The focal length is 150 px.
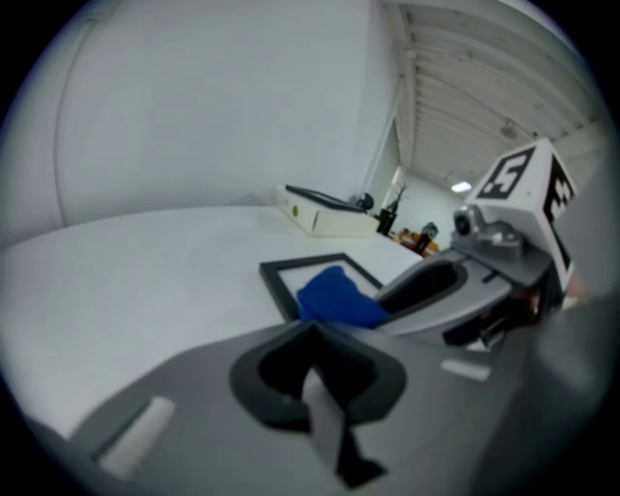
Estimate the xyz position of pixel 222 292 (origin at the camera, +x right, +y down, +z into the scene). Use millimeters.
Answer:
(-89, 44, 131)

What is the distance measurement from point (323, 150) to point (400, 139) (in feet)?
9.90

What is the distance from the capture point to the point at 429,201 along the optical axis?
3.58 meters

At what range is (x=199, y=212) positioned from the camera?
0.894ft

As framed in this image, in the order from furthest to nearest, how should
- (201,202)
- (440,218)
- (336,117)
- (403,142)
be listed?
(440,218) → (403,142) → (336,117) → (201,202)

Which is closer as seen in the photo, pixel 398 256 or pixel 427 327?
pixel 427 327

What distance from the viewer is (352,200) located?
4.616 ft

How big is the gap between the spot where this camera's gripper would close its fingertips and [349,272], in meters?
0.11

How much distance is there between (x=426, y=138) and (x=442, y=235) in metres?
2.92

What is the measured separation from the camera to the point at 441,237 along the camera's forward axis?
364.5cm

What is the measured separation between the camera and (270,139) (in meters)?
0.43

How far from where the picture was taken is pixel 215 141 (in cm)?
30.5

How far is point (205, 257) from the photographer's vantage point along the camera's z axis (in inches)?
6.52

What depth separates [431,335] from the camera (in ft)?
0.20

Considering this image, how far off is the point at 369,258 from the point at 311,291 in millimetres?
231

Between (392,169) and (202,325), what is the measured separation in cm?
406.4

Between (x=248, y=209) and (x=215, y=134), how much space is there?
0.773 feet

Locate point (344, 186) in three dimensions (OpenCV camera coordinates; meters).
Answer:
(0.271, -0.500, 1.112)

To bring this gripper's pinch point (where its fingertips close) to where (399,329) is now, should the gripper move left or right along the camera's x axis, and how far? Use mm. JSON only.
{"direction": "right", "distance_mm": 45}

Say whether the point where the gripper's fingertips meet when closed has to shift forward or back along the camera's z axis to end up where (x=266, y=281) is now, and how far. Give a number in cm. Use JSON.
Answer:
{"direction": "forward", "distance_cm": 4.1}

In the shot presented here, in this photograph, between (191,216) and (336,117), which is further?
(336,117)

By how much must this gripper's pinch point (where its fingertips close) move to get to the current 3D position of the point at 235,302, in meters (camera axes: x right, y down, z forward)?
(-0.079, -0.001, 0.016)

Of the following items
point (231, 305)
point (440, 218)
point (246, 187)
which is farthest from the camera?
point (440, 218)

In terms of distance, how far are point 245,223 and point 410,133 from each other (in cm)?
342.1

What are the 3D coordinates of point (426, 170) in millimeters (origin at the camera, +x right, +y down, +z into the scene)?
(3527, -2357, 3451)

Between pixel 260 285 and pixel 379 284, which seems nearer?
pixel 260 285

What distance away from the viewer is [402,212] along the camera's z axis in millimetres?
3991
